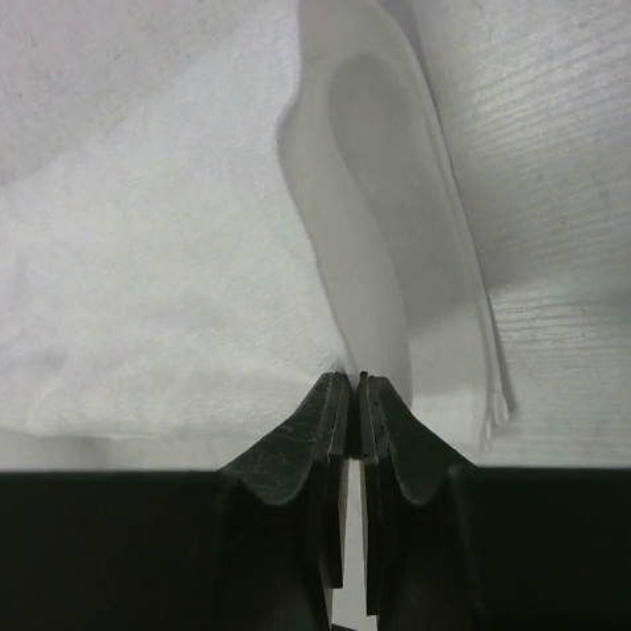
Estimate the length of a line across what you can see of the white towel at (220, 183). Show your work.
True span ≈ 19.9 cm
Opposite edges: (220, 41), (220, 434)
Apparent span = 434 - 41 = 393 px
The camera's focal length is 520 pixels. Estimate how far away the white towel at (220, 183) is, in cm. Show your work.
Distance = focal length * true span / apparent span = 520 * 19.9 / 393 = 26.3 cm
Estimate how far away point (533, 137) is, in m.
0.176
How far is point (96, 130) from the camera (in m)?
0.293
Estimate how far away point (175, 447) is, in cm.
35.9
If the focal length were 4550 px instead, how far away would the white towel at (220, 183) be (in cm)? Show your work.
Distance = focal length * true span / apparent span = 4550 * 19.9 / 393 = 230.4 cm
